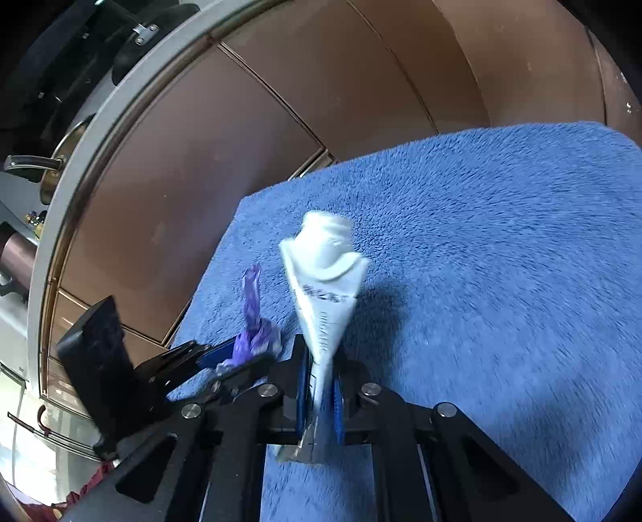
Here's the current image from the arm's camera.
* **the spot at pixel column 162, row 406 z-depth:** 0.139 m
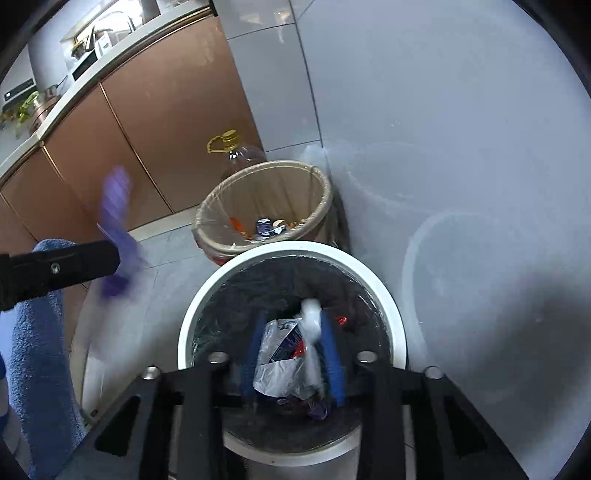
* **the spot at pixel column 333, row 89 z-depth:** 0.241 m
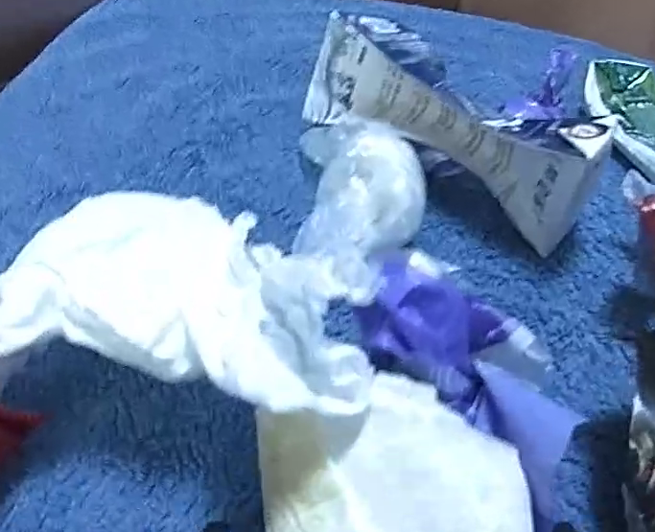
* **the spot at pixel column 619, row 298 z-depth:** 0.203 m
